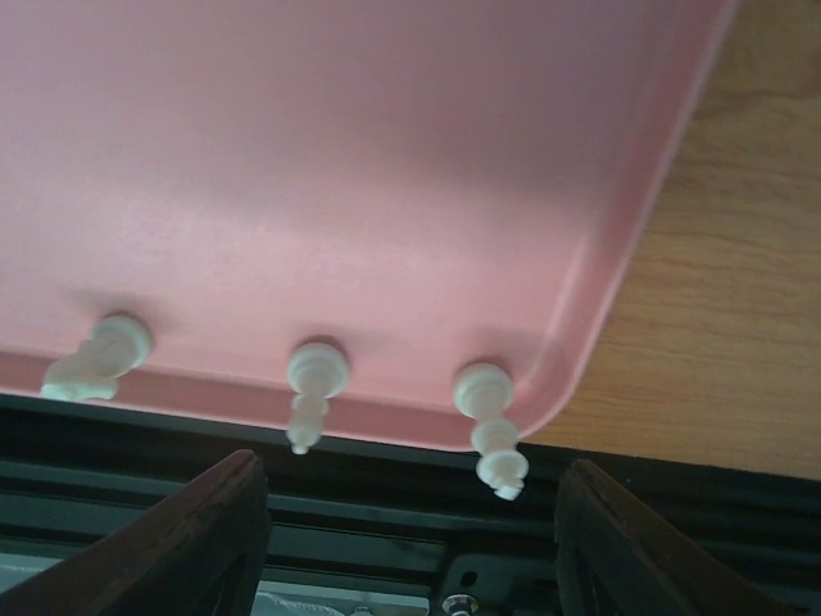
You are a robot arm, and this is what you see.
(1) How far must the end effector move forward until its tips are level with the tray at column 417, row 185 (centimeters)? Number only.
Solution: 6.5
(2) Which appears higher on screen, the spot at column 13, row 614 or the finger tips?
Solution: the finger tips
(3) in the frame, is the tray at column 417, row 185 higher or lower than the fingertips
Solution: higher
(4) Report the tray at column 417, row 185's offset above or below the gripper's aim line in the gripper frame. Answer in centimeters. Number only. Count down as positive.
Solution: -4.3
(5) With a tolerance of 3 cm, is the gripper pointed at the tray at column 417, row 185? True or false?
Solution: false
